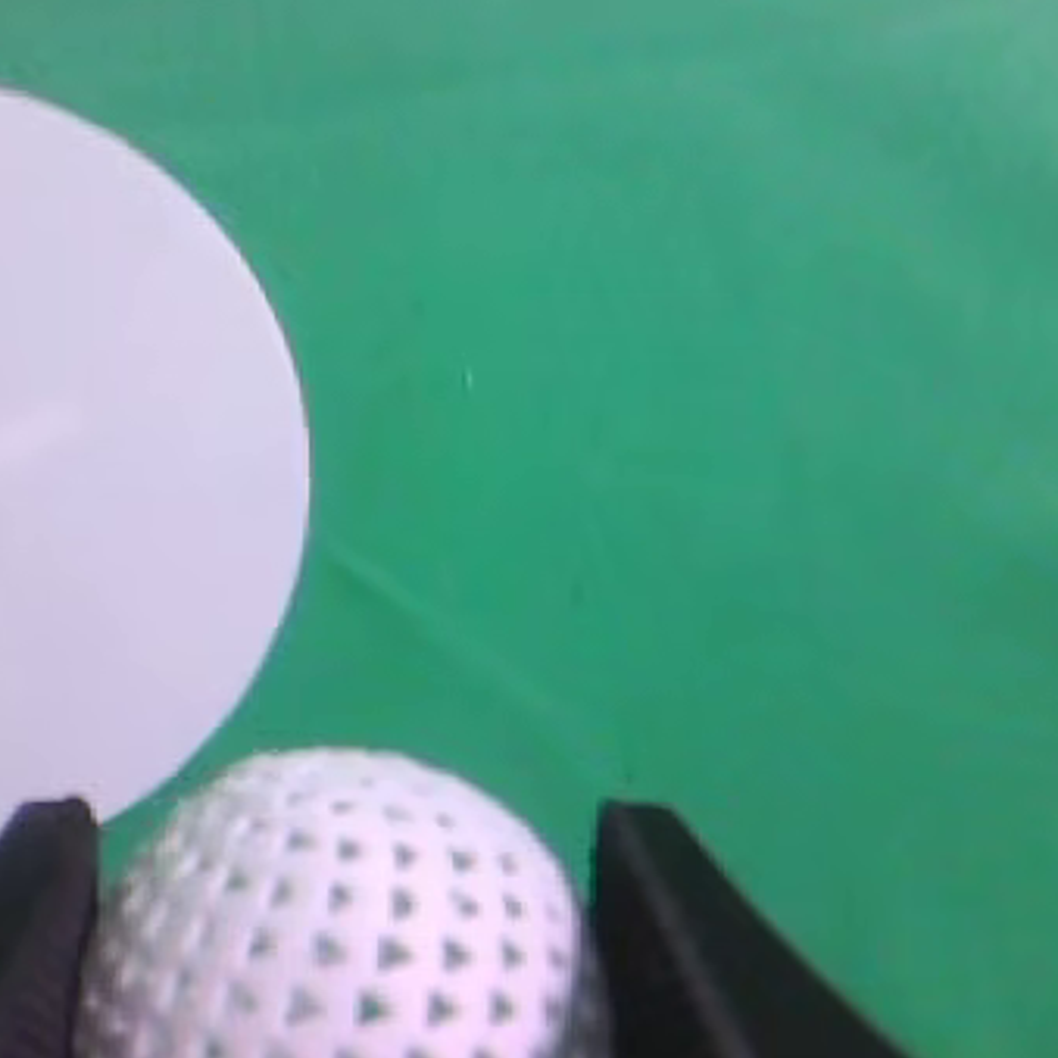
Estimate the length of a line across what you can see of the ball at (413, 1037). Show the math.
Physical size ≈ 3.4 cm
Endpoints: (85, 1037), (600, 1037)
Apparent size = 600 - 85 = 515 px
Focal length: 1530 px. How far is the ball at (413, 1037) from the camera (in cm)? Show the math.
Depth = focal length · physical size / apparent size = 1530 · 3.4 / 515 = 10.1 cm
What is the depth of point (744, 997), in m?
0.089
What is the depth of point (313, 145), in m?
0.255
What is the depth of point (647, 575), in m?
0.247
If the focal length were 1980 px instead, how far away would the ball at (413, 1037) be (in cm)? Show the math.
Depth = focal length · physical size / apparent size = 1980 · 3.4 / 515 = 13.1 cm
